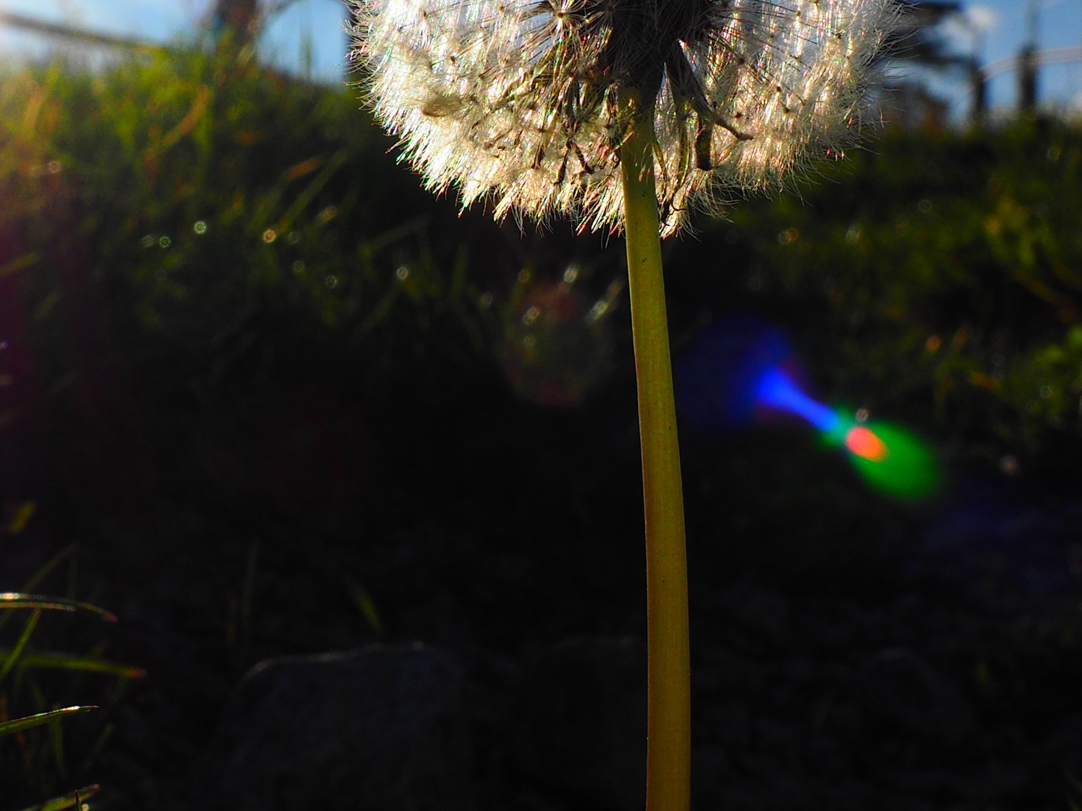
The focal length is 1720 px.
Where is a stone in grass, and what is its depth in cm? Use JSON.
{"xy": [346, 757], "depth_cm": 64.0}
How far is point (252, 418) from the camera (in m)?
0.925
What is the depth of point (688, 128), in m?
0.483
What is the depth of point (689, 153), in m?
0.484
